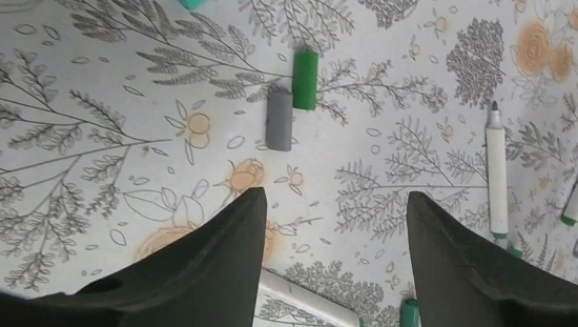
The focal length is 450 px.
- How much is the distance from the green cap @ x=305, y=78 to the point at x=444, y=116? Report lengths in millimeters.
- The direct distance between the green cap @ x=305, y=78 and the point at x=444, y=116 works out to 114 mm.
- What's the depth to the point at x=446, y=43? Report lengths in millimeters.
- The point at x=446, y=43 is at a depth of 280 mm.
- Where in the image can you see a grey cap?
- x=279, y=117
- I want to know how far the point at x=306, y=86 is from the camera. Report lengths in millimeters.
- In camera coordinates, the point at x=306, y=86 has a depth of 236 mm.
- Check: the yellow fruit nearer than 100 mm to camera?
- I can't spot any yellow fruit.
